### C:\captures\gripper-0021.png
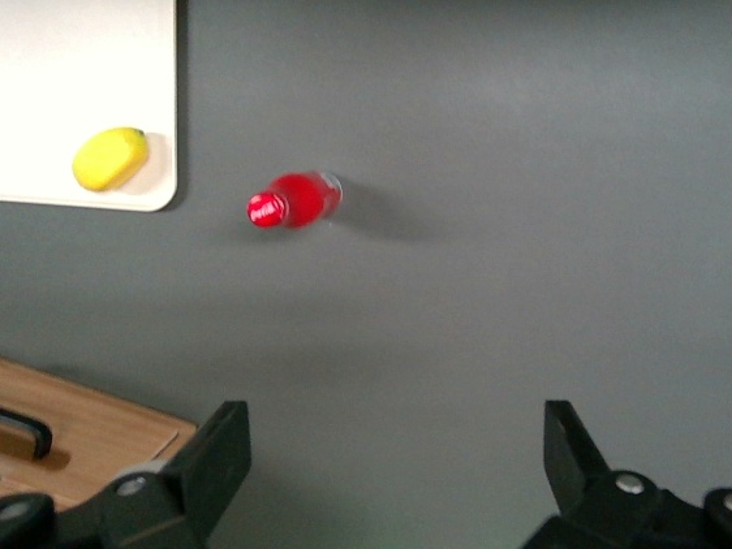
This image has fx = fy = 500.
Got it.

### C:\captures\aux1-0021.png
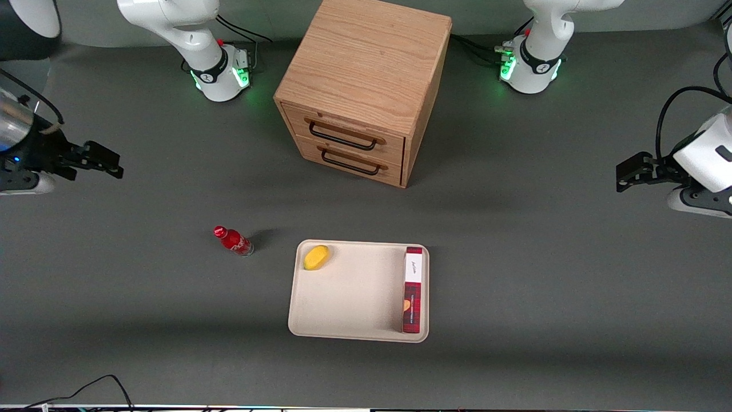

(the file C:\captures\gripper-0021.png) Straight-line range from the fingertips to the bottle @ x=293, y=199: 11.7 in.
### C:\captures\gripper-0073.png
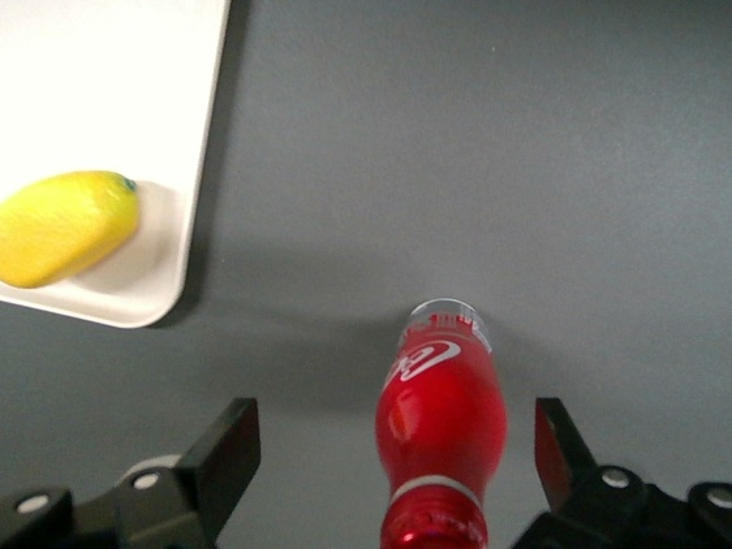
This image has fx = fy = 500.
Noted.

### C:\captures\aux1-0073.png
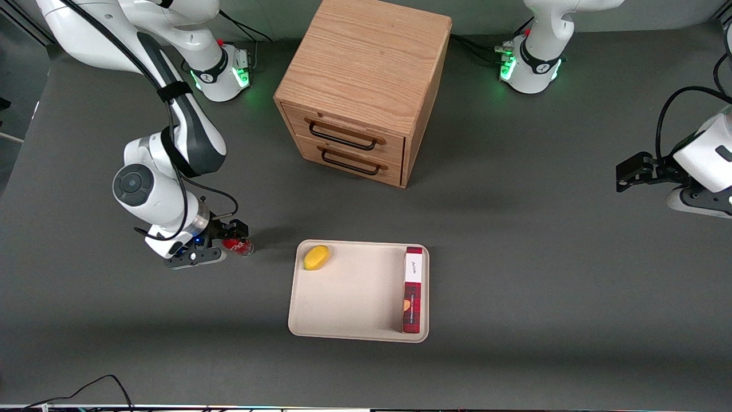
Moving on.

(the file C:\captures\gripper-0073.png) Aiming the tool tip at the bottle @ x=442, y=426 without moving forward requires 0.6 in to the right and 0.3 in down.
